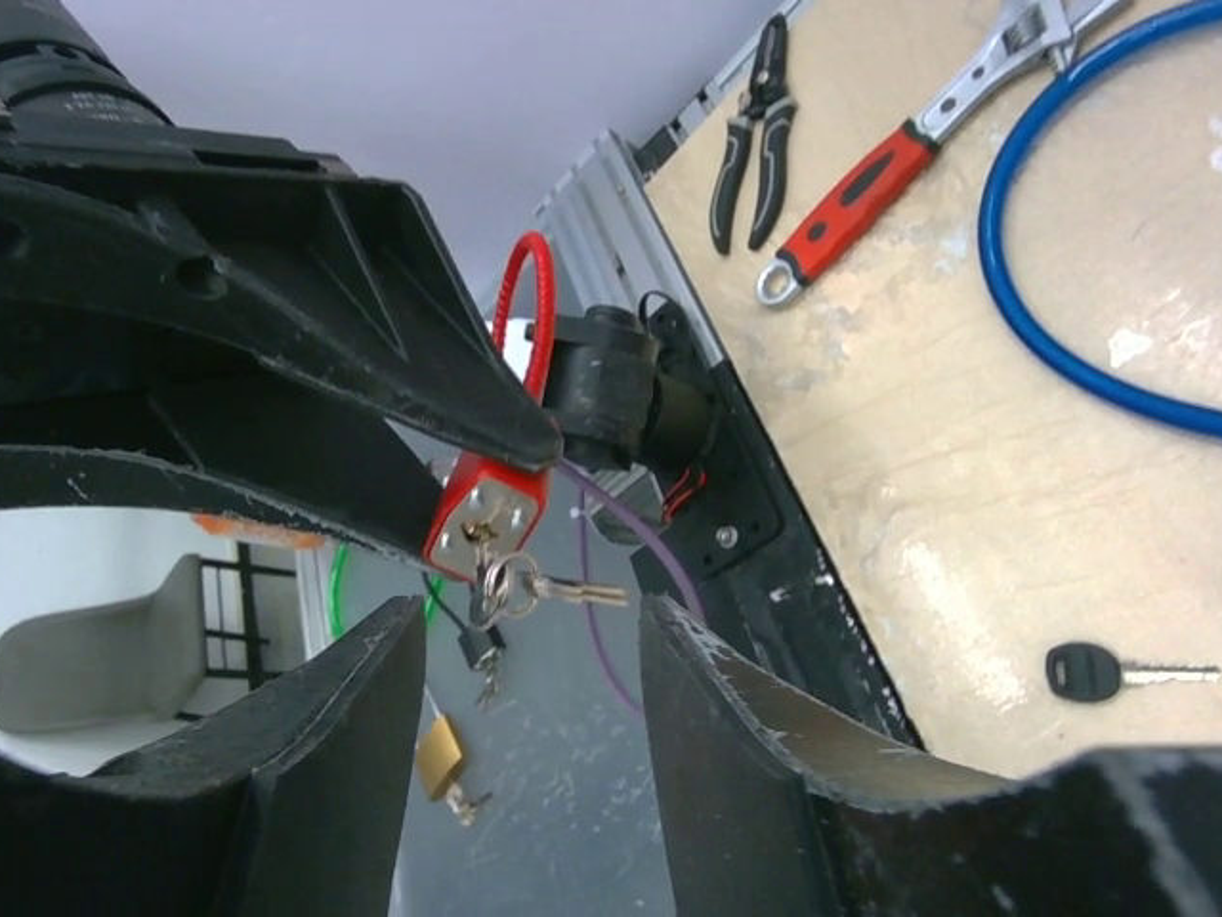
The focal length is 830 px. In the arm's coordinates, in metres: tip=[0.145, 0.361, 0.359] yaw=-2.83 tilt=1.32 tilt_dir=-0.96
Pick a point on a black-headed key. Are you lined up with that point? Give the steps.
Black-headed key: pixel (1087, 673)
Spot straight below the gripper: (1120, 718)
Error right in the image ≈ -0.007 m
Error up in the image ≈ 0.019 m
Image right, in the arm's axes = (cos(yaw), sin(yaw)) = (cos(-2.83), sin(-2.83)) = (-0.952, -0.307)
Image up, in the arm's axes = (-sin(yaw), cos(yaw)) = (0.307, -0.952)
Move = error right · image right + error up · image up = -0.007 · (-0.952, -0.307) + 0.019 · (0.307, -0.952) = (0.012, -0.016) m
New position = tip + move = (0.145, 0.361) + (0.012, -0.016) = (0.157, 0.345) m
Length of the move = √(0.012² + (-0.016)²) = 0.02000 m
Lined up (within 0.02 m)? 0.02000 ≥ 0.02, so no
